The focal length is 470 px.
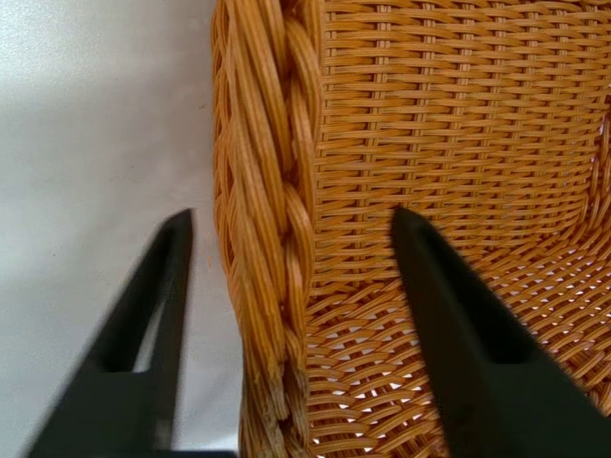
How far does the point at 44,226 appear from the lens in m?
0.14

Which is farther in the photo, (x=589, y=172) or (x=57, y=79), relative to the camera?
(x=589, y=172)

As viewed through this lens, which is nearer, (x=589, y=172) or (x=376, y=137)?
(x=376, y=137)

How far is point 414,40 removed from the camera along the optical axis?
7.17 inches

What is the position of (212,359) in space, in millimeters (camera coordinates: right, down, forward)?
(-37, 52, 183)

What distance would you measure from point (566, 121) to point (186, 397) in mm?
213

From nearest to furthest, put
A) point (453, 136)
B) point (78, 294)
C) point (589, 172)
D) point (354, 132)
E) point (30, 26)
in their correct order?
point (30, 26) < point (78, 294) < point (354, 132) < point (453, 136) < point (589, 172)

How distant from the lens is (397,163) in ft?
0.64

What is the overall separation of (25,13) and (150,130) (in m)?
0.04

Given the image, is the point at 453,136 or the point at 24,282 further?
the point at 453,136

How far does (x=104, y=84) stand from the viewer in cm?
13.4

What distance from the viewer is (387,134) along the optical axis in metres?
0.19

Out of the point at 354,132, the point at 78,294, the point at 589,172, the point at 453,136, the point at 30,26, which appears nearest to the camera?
the point at 30,26

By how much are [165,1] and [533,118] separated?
16.9 cm

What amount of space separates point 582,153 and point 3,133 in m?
0.25

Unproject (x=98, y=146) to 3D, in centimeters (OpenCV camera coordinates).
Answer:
(-6.3, -2.5, 13.8)

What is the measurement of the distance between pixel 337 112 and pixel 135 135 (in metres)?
0.07

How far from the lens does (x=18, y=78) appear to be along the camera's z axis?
12.1 centimetres

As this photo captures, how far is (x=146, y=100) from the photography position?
142 mm

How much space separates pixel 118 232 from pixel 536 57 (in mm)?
189

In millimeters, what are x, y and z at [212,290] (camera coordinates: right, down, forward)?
(-35, 23, 174)

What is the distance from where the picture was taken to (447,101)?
7.75 inches

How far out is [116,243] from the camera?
0.15 meters
